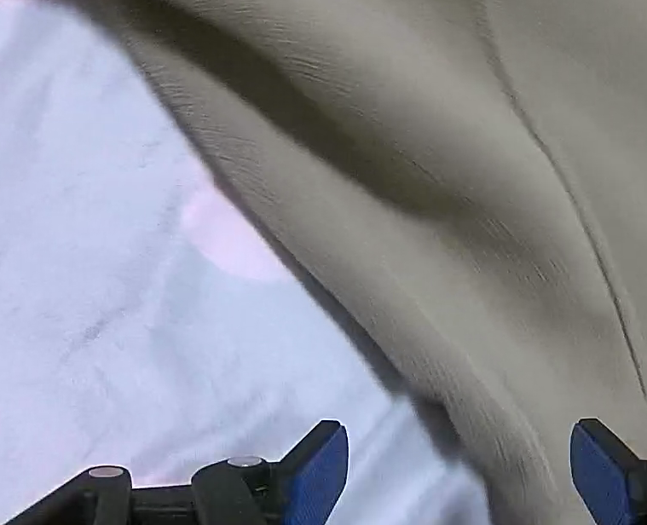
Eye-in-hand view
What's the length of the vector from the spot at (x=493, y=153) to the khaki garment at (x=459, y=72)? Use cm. 3.6cm
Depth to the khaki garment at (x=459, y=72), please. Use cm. 24.2cm
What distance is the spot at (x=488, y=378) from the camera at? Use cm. 22.5cm
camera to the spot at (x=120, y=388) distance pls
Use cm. 21.6cm
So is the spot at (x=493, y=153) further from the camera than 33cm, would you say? no
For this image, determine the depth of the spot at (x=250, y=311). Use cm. 23.6cm
